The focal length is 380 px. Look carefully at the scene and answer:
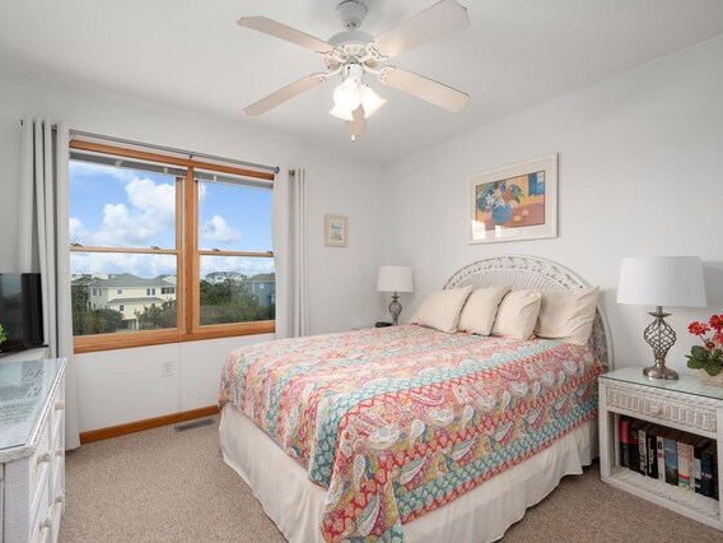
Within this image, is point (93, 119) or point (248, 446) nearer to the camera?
point (248, 446)

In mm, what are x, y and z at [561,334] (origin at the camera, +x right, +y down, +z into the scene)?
(1383, 436, 2654)

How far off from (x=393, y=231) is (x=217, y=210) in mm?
2042

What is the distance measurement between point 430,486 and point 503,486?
1.72 ft

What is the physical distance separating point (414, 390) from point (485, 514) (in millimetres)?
677

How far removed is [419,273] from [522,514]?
2.61 m

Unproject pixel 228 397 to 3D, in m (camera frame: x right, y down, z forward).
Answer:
(-0.89, 0.84, 2.50)

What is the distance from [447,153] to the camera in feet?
12.9

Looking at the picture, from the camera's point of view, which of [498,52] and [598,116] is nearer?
[498,52]

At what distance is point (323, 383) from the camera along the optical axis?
173cm

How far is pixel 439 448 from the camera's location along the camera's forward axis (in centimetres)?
157

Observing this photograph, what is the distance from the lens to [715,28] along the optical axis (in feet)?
7.33

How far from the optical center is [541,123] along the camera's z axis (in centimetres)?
315

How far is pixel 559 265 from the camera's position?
3.03m

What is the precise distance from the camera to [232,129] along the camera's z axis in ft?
11.4

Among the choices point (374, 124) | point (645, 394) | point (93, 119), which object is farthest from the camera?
point (374, 124)

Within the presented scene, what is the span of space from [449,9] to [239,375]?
7.12 ft

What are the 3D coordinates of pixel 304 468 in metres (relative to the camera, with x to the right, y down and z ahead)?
(-0.26, 0.89, 1.69)

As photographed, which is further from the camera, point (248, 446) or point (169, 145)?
point (169, 145)

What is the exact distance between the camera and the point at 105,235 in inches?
119

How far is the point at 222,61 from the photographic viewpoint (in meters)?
2.43

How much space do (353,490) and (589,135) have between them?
9.60 ft

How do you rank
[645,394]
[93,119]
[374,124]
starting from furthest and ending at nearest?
[374,124] > [93,119] > [645,394]
